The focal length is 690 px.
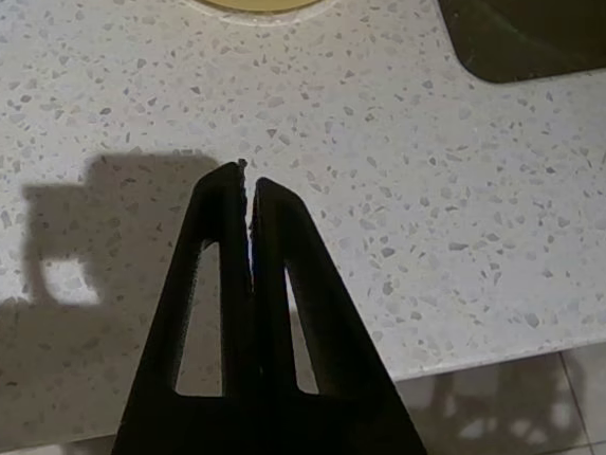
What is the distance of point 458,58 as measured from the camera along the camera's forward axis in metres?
0.30

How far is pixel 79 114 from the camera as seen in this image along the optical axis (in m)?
0.26

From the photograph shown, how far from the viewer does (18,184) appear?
24.5 cm

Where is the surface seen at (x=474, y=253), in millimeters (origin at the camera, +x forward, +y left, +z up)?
(273, -62, -10)

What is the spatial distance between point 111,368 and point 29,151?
0.09 meters

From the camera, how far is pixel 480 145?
28.9cm

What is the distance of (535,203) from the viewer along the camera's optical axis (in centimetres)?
28.5

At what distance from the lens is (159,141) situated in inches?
10.26

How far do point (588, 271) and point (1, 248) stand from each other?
0.719 feet

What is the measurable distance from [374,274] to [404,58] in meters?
0.09

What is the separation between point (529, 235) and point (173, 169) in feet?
0.45

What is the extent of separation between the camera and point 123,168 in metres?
0.26

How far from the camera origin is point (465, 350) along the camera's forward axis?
266 millimetres

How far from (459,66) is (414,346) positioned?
118 mm

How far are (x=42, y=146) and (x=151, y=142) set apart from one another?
0.04 m

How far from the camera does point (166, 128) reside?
26.3 cm

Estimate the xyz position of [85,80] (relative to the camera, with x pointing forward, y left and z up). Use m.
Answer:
(0.261, 0.086, 0.058)

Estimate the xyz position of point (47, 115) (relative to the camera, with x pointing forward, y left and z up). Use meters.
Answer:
(0.254, 0.099, 0.043)
